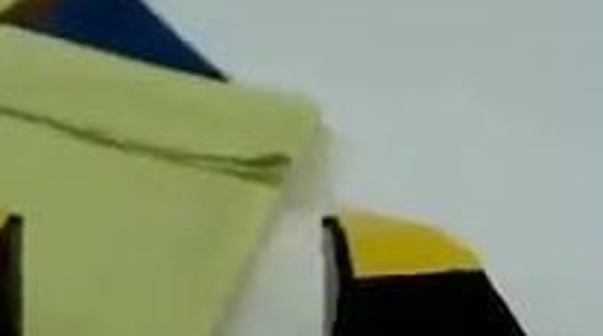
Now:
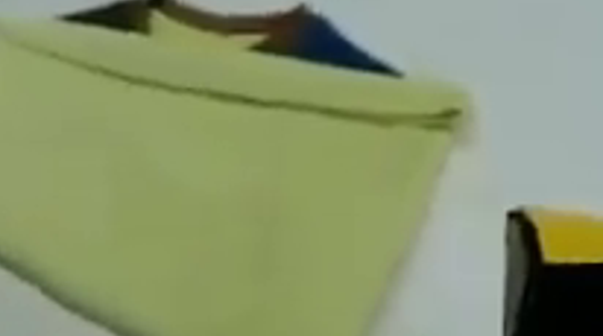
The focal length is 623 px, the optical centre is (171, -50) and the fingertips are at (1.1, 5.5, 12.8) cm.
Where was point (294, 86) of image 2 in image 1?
[30, 84]
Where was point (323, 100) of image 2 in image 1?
[55, 111]
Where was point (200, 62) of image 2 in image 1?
out of view
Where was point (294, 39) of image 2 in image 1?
out of view
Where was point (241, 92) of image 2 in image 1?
out of view
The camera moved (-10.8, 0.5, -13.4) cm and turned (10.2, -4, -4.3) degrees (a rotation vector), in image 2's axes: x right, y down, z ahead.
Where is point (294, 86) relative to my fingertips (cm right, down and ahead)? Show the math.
Match in image 1: (30, 84)
Lens distortion: small
With the camera's turn undone = (30, 84) rotated by (-10.2, 4, 4.3) degrees = (54, 193)
Disparity in x = 54 − 294 = -240 px
Pixels from centre = 54 − 171 = -117 px
Depth = (focal length × move right − pixels from centre × move ahead) ÷ disparity = (623 × (-10.8) − (-117) × (-13.4)) ÷ (-240) = (-6728.4 − 1567.8) ÷ (-240) = -8296.2 ÷ (-240) = 34.6 cm
Right of the camera ≈ 7.0 cm
Down from the camera ≈ 7.8 cm
Offset = (right, down, depth) − fingertips = (7.0, 7.8, 34.6) − (1.1, 5.5, 12.8) = (5.9, 2.3, 21.8) cm
Would closing now pinch that exact spot? no
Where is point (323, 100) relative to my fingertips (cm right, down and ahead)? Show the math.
Match in image 1: (55, 111)
Lens distortion: small
With the camera's turn undone = (55, 111) rotated by (-10.2, 4, 4.3) degrees = (77, 225)
Disparity in x = 77 − 323 = -246 px
Pixels from centre = 77 − 171 = -94 px
Depth = (focal length × move right − pixels from centre × move ahead) ÷ disparity = (623 × (-10.8) − (-94) × (-13.4)) ÷ (-246) = (-6728.4 − 1259.6) ÷ (-246) = -7988 ÷ (-246) = 32.5 cm
Right of the camera ≈ 8.2 cm
Down from the camera ≈ 8.2 cm
Offset = (right, down, depth) − fingertips = (8.2, 8.2, 32.5) − (1.1, 5.5, 12.8) = (7.1, 2.7, 19.7) cm
Would closing now pinch that exact spot? no
